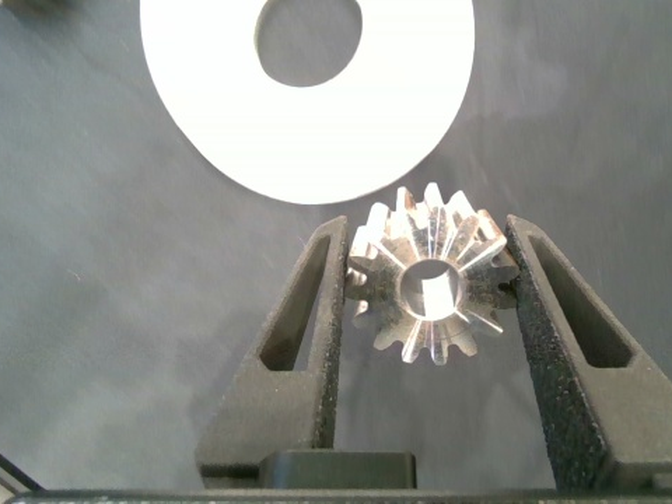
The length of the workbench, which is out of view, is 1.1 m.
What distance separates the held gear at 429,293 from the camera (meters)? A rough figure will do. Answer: 0.11 m
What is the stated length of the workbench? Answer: 1.1 m
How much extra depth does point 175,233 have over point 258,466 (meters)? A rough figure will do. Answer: 0.16 m
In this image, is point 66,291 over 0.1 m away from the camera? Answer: yes
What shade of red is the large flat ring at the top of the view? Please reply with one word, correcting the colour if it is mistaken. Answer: White
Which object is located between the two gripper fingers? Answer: A metal gear
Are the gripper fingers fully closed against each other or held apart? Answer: The gripper fingers are held apart.
